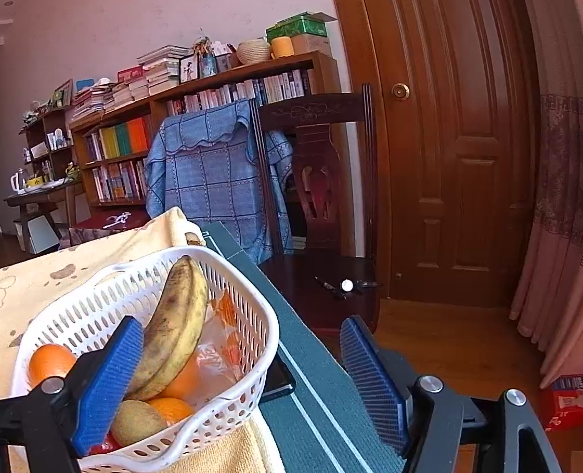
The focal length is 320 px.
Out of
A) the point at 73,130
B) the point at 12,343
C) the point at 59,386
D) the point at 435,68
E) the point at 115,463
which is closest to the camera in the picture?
the point at 59,386

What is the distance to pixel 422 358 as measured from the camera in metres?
1.109

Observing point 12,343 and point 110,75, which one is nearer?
point 12,343

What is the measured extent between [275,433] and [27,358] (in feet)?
0.591

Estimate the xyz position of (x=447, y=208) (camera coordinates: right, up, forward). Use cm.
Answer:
(67.1, 11.8, 125.1)

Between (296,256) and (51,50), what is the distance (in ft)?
8.802

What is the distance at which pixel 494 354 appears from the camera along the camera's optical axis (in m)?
1.031

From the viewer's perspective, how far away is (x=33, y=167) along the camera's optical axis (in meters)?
2.183

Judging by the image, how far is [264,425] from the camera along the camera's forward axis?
0.178m

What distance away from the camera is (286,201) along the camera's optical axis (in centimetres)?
116.3

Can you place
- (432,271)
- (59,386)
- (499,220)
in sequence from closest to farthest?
(59,386) < (499,220) < (432,271)

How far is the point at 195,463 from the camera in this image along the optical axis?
0.154 m

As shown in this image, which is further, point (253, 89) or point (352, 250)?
point (352, 250)

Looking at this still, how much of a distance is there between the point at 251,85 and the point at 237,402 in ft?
4.181

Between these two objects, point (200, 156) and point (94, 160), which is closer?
point (200, 156)

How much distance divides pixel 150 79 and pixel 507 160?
5.286 feet

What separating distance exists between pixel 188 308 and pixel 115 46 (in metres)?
2.121

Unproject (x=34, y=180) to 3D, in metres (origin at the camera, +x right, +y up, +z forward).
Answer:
(-1.859, 0.425, 1.764)

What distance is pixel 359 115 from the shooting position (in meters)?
0.908

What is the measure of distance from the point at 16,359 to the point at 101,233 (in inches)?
55.30

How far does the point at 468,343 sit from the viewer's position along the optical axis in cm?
112.5

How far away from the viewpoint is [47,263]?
408 millimetres

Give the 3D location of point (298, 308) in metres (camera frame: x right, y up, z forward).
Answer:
(0.020, -0.184, 0.810)
